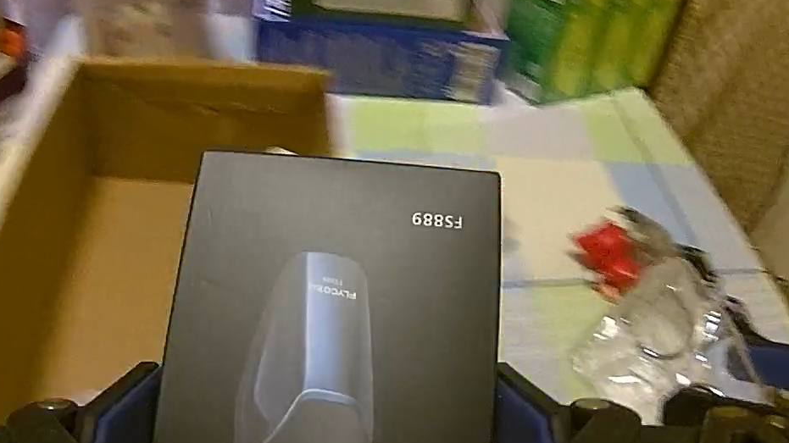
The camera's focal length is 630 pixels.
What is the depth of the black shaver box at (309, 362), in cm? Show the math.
Actual size ≈ 7.5 cm
Edge pixels: (164, 352), (494, 377)
Size in the image = sqrt((494 - 164)^2 + (377 - 352)^2) = 331 px
Depth = focal length * actual size / size in the image = 630 * 7.5 / 331 = 14.3 cm
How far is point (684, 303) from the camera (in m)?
0.225
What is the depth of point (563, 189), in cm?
64.1
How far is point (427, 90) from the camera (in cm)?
71.3
